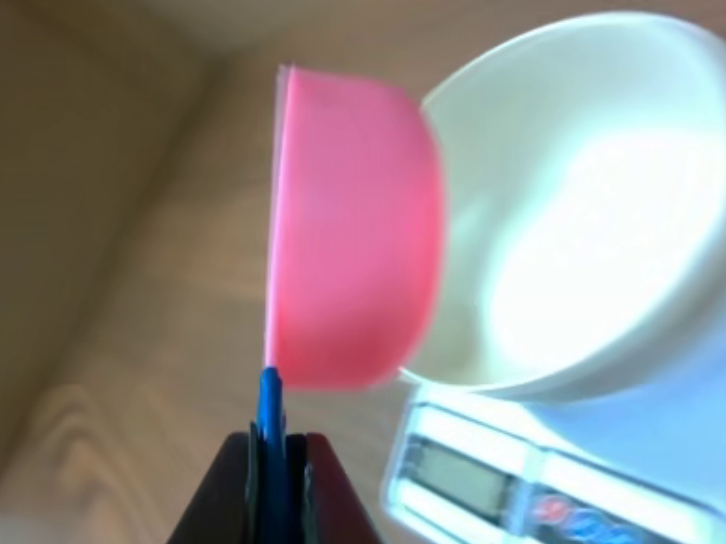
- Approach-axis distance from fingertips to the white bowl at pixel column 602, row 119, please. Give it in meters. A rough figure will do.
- 0.20 m more.
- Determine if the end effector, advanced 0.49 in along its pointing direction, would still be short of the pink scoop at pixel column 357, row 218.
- Yep.
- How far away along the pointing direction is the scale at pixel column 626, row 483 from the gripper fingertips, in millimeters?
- Approx. 100 mm.
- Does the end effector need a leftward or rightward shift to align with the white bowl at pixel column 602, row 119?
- The answer is right.
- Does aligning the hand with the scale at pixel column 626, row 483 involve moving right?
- Yep.
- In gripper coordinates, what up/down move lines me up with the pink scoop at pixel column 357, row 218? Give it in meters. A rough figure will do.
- It's 0.03 m up in the gripper's frame.
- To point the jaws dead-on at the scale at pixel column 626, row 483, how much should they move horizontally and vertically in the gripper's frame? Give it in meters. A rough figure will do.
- Move 0.13 m right and 0.11 m down.
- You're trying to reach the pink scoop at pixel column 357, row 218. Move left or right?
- Looks like right.
